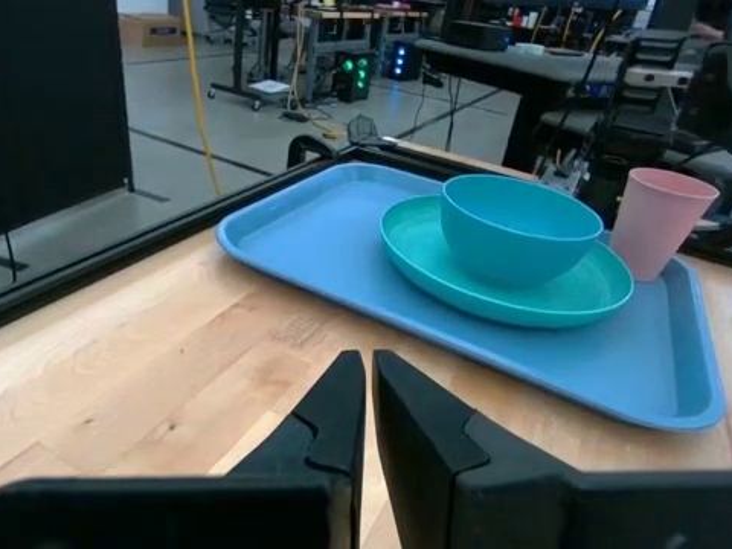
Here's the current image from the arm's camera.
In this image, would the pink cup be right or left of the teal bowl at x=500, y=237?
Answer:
right
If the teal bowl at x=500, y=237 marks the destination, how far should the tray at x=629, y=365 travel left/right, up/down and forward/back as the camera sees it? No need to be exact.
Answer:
left by 4 in / up by 4 in / forward by 1 in
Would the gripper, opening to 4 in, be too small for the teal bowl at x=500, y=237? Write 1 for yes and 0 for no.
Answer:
1
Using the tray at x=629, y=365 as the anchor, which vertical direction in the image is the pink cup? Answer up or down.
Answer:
up
